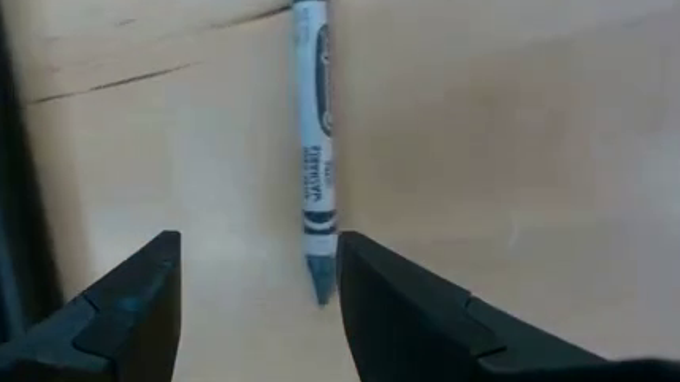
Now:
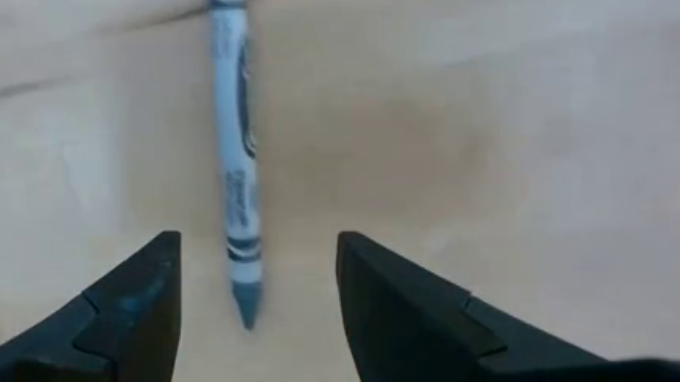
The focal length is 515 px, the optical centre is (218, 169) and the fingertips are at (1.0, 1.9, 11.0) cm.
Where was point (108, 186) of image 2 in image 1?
[202, 163]
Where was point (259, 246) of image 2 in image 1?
[334, 219]
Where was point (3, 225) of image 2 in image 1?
[112, 197]
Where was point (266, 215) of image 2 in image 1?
[343, 190]
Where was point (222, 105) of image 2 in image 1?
[301, 88]
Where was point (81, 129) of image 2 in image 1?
[180, 112]
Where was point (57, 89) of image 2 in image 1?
[165, 79]
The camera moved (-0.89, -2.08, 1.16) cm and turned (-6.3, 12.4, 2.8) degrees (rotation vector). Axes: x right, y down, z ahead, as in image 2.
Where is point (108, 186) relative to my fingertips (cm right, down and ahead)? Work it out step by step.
Match in image 1: (202, 163)
Lens distortion: small
Without the rotation = (202, 163) rotated by (6.3, -12.4, -2.8) degrees = (86, 108)
Shift in y = 108 − 186 = -78 px
Pixels from centre = 108 − 169 = -61 px
Depth = (focal length × move down − pixels from centre × move ahead) / shift = (515 × (-2.08) − (-61) × 1.16) / (-78) = (-1071.2 − (-70.76)) / (-78) = -1000.44 / (-78) = 12.8 cm
Right of the camera = (x − centre x) × depth / focal length = (108 − 218) × 12.8 / 515 = -2.7 cm
Down from the camera = (y − centre y) × depth / focal length = (186 − 169) × 12.8 / 515 = 0.4 cm
Offset = (right, down, depth) − fingertips = (-2.7, 0.4, 12.8) − (1.0, 1.9, 11.0) = (-3.7, -1.5, 1.8) cm
If I closed now, would that point be between the fingertips? no
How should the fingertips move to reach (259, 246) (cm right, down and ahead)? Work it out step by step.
Match in image 1: (334, 219)
Lens distortion: small
Without the rotation = (334, 219) rotated by (6.3, -12.4, -2.8) degrees = (221, 159)
Shift in y = 159 − 246 = -87 px
Pixels from centre = 159 − 169 = -10 px
Depth = (focal length × move down − pixels from centre × move ahead) / shift = (515 × (-2.08) − (-10) × 1.16) / (-87) = (-1071.2 − (-11.6)) / (-87) = -1059.6 / (-87) = 12.2 cm
Right of the camera = (x − centre x) × depth / focal length = (259 − 218) × 12.2 / 515 = 1.0 cm
Down from the camera = (y − centre y) × depth / focal length = (246 − 169) × 12.2 / 515 = 1.8 cm
Offset = (right, down, depth) − fingertips = (1.0, 1.8, 12.2) − (1.0, 1.9, 11.0) = (0.0, -0.1, 1.2) cm
If I closed now, would that point be between the fingertips? maybe
